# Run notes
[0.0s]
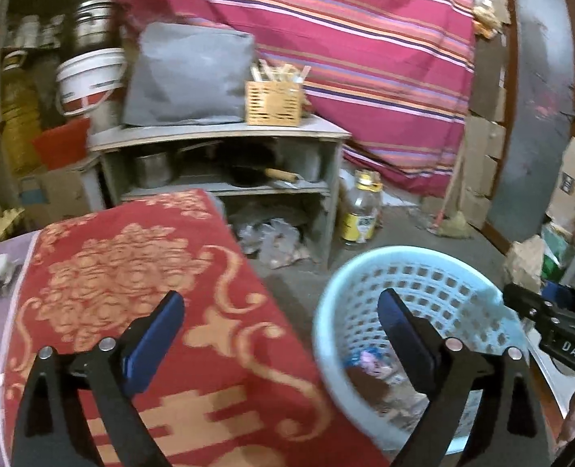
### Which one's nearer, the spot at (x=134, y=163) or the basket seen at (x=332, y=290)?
Of the spot at (x=134, y=163) and the basket seen at (x=332, y=290), the camera is closer to the basket seen at (x=332, y=290).

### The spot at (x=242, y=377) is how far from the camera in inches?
Looking through the camera, the spot at (x=242, y=377) is about 6.7 in away.

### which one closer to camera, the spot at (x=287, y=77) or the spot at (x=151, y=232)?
In the depth comparison of the spot at (x=287, y=77) and the spot at (x=151, y=232), the closer one is the spot at (x=151, y=232).

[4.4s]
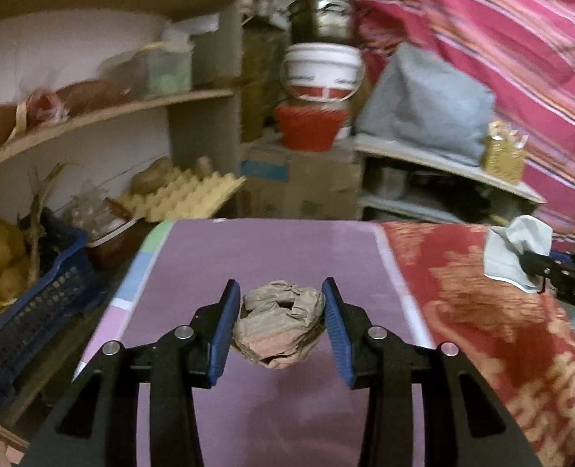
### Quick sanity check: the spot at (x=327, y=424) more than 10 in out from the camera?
No

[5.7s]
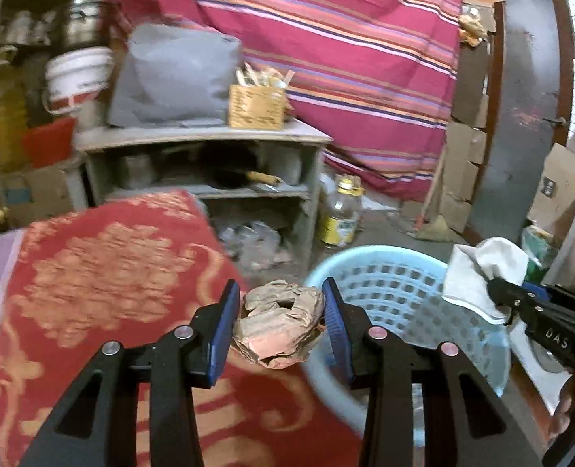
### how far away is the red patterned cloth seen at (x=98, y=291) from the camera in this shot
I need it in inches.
The red patterned cloth seen at (x=98, y=291) has a depth from the camera of 8.4 in.

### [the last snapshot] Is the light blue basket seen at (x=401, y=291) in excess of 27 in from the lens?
No

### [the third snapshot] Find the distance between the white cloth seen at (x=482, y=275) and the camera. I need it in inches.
The white cloth seen at (x=482, y=275) lies at roughly 6.3 in from the camera.

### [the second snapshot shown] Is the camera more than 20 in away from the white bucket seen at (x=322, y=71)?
Yes

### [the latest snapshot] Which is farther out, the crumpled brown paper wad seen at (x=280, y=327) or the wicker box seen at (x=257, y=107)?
As for the crumpled brown paper wad seen at (x=280, y=327) and the wicker box seen at (x=257, y=107), the farther away is the wicker box.

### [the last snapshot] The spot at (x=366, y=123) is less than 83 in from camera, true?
Yes

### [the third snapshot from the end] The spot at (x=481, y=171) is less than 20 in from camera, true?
No

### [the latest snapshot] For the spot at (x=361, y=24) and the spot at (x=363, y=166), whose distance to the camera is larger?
Of the spot at (x=361, y=24) and the spot at (x=363, y=166), the more distant from the viewpoint is the spot at (x=363, y=166).

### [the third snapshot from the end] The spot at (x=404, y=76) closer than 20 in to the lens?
No

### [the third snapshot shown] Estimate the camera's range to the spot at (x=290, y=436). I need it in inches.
Along the camera's viewing axis, the spot at (x=290, y=436) is 5.2 in out.

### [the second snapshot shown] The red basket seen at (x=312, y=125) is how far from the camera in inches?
Measured from the camera, the red basket seen at (x=312, y=125) is 26.3 in away.

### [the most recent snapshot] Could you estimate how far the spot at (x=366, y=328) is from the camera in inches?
The depth of the spot at (x=366, y=328) is 3.1 in.

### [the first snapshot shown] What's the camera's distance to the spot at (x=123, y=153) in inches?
The distance from the camera to the spot at (x=123, y=153) comes out to 26.4 in.

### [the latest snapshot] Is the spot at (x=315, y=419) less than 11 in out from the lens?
Yes

